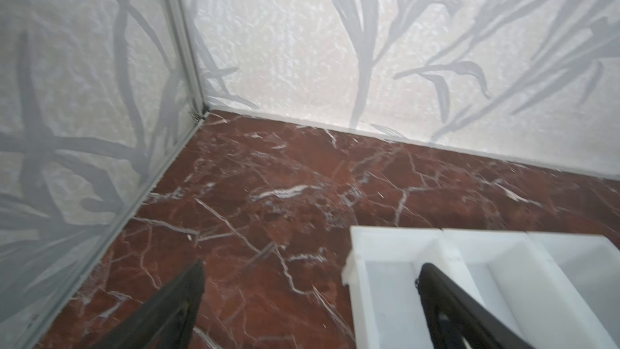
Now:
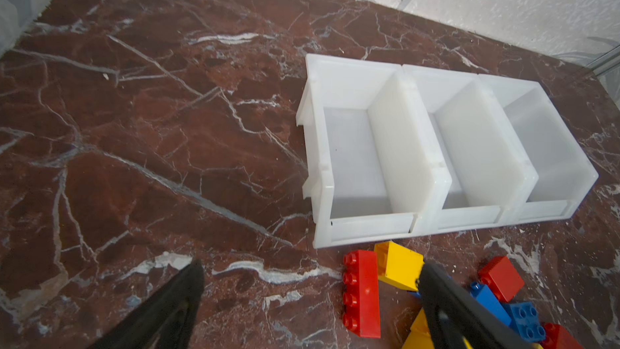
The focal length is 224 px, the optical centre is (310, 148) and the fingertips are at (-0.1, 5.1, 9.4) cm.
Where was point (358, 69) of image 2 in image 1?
[398, 238]
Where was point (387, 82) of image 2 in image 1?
[429, 245]
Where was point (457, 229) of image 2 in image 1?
out of view
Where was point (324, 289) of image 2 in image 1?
out of view
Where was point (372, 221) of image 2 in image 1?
out of view
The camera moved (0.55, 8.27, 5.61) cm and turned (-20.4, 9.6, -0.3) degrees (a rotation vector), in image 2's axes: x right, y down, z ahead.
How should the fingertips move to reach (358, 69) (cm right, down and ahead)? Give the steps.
In image 1: (398, 238)
Lens distortion: small, but non-square pixels can throw off triangulation
Depth: about 25.7 cm
Right of the camera: about 5.5 cm
Down from the camera: about -8.5 cm
From the fingertips = (right, down, depth) - fingertips = (5.5, -8.5, 25.7) - (-0.1, 5.1, 9.4) = (5.6, -13.6, 16.3) cm
Between the fingers? no
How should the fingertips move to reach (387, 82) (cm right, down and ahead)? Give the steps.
In image 1: (429, 245)
Lens distortion: small, but non-square pixels can throw off triangulation
Depth: about 28.2 cm
Right of the camera: about 9.7 cm
Down from the camera: about -7.7 cm
From the fingertips = (right, down, depth) - fingertips = (9.7, -7.7, 28.2) - (-0.1, 5.1, 9.4) = (9.8, -12.8, 18.8) cm
Between the fingers? no
